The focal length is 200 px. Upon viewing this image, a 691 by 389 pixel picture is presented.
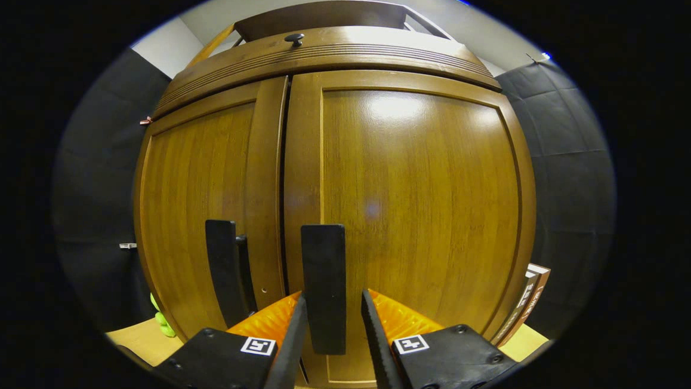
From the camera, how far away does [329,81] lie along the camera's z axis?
0.166 metres

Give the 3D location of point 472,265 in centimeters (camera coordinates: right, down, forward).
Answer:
(12.6, 7.5, 14.5)

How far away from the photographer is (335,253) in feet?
0.390

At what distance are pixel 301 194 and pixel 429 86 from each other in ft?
0.607

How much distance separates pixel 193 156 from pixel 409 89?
25.3cm

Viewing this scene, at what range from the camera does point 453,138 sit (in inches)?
6.18

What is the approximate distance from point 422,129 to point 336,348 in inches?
8.98

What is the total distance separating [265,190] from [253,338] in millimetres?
135

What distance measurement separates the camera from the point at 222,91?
0.178m

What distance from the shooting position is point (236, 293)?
0.116 m

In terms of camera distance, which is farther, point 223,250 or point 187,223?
point 187,223

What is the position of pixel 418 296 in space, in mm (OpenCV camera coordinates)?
(69, 105, 145)

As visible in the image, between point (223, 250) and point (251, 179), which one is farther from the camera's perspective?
point (251, 179)

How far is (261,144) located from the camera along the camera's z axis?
16.5 cm

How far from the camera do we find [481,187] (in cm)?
15.2

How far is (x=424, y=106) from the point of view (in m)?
0.161

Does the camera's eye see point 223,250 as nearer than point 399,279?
Yes

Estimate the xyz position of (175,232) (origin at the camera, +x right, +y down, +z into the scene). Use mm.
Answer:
(-205, 49, 160)

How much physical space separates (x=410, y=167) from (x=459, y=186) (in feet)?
0.168

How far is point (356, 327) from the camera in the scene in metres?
0.145

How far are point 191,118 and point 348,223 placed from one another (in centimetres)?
24.9
